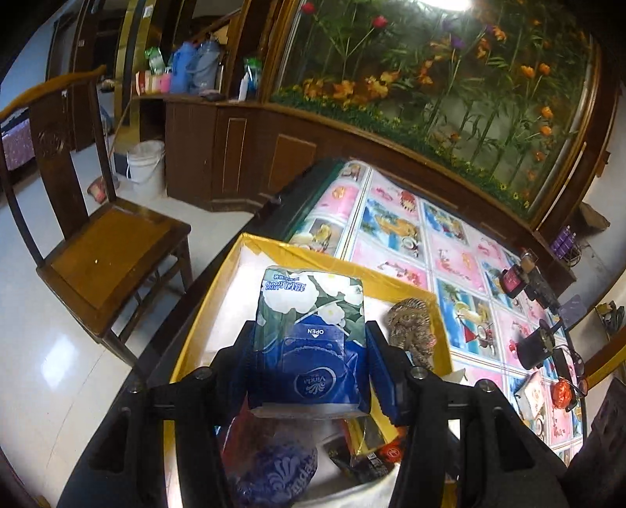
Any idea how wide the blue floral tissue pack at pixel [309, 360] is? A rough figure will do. Looks like 5 cm.
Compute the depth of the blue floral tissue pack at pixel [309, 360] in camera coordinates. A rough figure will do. About 10 cm from the camera.
